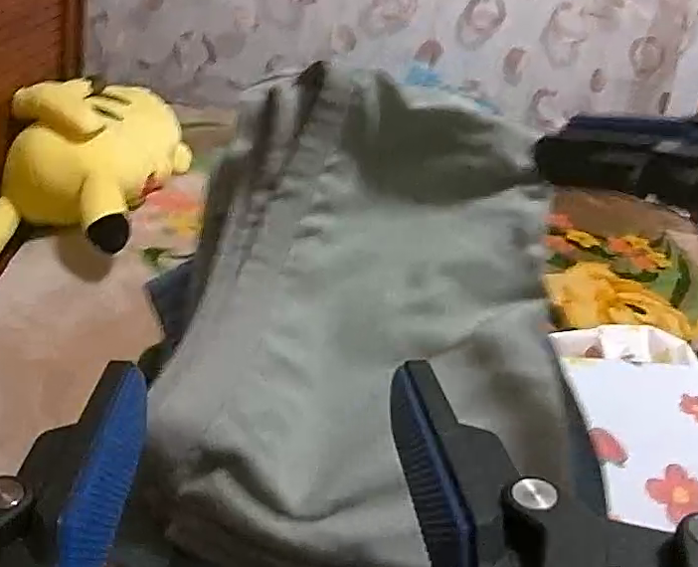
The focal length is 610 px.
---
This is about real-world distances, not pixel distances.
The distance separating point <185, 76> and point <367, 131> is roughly 196.9 centimetres.
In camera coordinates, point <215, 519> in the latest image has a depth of 14.5 centimetres.
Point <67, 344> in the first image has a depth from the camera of 65.0 centimetres.
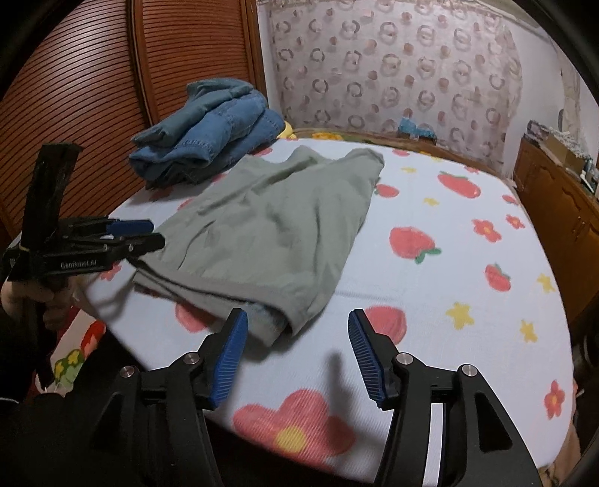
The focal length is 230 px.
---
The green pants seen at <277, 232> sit 20.9 centimetres from the camera.
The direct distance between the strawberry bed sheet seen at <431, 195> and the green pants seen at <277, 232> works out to 20.1 centimetres.
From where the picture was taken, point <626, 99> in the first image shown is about 199.1 centimetres away.
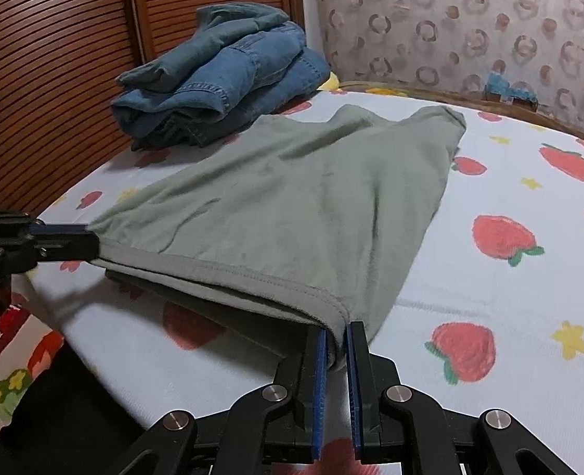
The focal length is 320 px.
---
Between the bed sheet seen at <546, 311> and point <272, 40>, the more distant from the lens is point <272, 40>.
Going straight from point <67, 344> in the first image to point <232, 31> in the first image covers 156.8 centimetres.
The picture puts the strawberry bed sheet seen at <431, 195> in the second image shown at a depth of 25.9 centimetres.
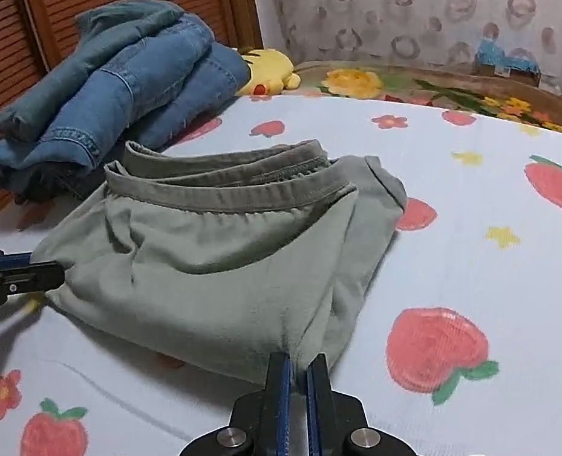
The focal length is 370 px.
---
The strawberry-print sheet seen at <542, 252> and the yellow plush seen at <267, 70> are 110.1 centimetres apart.
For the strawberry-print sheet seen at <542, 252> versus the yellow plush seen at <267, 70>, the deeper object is the yellow plush.
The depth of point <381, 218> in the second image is 23.2 centimetres.
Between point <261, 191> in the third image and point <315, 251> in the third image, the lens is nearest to point <315, 251> in the third image.
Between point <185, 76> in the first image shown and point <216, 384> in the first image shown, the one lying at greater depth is point <185, 76> in the first image shown.
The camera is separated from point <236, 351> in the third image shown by 15.9 centimetres.
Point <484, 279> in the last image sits 17.2 centimetres from the camera.
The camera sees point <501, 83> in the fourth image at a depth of 117.9 centimetres.
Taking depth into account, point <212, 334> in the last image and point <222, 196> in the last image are 8.4 centimetres apart.
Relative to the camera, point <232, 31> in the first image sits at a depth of 192.1 centimetres.
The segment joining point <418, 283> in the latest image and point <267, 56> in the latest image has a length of 117.7 centimetres.
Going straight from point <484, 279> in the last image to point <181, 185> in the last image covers 17.5 centimetres.
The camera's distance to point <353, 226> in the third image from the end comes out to 20.4 centimetres.
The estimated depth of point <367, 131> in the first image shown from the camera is 23.7 centimetres.
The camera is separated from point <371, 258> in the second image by 19.4 centimetres.
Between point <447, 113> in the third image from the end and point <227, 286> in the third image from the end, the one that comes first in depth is point <227, 286> in the third image from the end.
